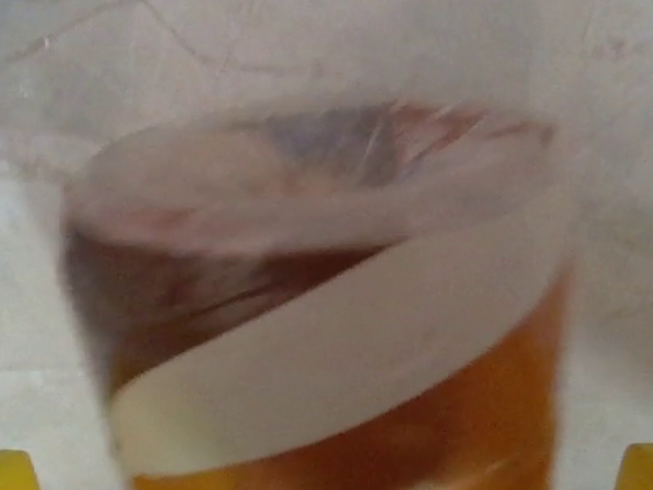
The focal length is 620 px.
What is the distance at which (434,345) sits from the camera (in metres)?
0.09

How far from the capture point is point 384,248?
0.09 metres

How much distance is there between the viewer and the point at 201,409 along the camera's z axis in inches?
3.57

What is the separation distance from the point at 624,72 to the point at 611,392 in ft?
0.18

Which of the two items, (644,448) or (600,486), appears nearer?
(644,448)

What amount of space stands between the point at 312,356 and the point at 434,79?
0.05 m

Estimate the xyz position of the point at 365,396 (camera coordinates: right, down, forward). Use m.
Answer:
(0.006, 0.022, 0.088)

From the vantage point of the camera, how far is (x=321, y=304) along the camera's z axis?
9.1 centimetres

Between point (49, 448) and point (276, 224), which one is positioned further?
point (49, 448)

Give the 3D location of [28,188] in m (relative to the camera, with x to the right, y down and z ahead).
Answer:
(-0.058, -0.011, 0.119)

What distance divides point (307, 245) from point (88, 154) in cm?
5.1

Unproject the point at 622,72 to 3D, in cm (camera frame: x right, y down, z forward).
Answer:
(4.6, -2.7, 9.6)

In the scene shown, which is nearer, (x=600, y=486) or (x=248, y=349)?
(x=248, y=349)

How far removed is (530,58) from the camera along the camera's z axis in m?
0.10

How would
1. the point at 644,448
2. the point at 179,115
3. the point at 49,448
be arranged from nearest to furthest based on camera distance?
the point at 644,448, the point at 179,115, the point at 49,448

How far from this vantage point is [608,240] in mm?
103

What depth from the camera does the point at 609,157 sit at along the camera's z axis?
100 mm

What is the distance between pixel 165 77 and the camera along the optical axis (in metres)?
0.11

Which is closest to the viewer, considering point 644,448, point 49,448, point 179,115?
point 644,448

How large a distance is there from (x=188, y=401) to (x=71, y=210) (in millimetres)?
49

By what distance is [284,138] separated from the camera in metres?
0.11

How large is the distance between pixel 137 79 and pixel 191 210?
0.03 m

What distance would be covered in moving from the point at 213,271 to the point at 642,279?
7.1cm
